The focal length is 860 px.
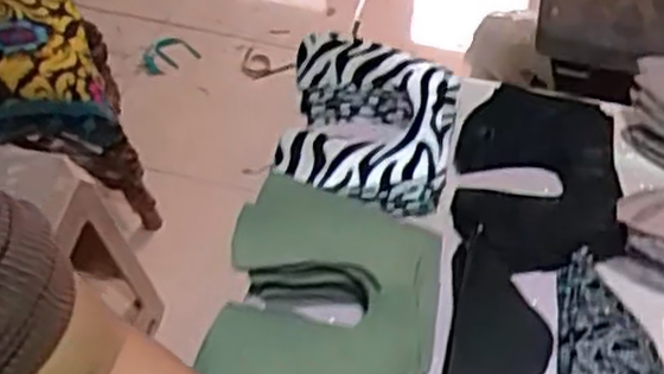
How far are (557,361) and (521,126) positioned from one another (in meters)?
0.207

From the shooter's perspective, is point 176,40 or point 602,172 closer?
point 602,172

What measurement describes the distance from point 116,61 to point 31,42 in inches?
17.60

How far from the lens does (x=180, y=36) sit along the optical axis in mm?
1922

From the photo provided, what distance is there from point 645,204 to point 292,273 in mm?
272

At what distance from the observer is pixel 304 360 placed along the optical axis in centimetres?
54.9

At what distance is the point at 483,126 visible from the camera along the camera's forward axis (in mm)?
719

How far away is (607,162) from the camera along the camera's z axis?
67.7 centimetres

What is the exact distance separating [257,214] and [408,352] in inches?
5.95

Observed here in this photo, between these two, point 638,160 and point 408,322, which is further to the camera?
point 638,160

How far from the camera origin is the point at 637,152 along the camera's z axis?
713 millimetres

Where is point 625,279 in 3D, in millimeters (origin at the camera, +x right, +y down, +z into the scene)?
(229, 72, 658)

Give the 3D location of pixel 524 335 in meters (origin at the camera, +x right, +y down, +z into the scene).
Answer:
(0.138, 0.106, 0.609)

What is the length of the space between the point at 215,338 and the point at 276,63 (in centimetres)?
133.3

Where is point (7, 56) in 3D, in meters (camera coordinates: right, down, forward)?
(-0.476, -0.191, 1.330)

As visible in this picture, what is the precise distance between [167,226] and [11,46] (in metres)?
0.468

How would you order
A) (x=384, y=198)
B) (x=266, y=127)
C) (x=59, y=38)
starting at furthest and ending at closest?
(x=266, y=127)
(x=59, y=38)
(x=384, y=198)

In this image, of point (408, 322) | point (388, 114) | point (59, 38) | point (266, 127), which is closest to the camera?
point (408, 322)

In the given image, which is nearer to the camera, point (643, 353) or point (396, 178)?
point (643, 353)

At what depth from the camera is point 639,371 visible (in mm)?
583

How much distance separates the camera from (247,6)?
2.085 m

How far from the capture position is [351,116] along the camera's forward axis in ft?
2.475

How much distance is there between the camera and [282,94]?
1.795 meters
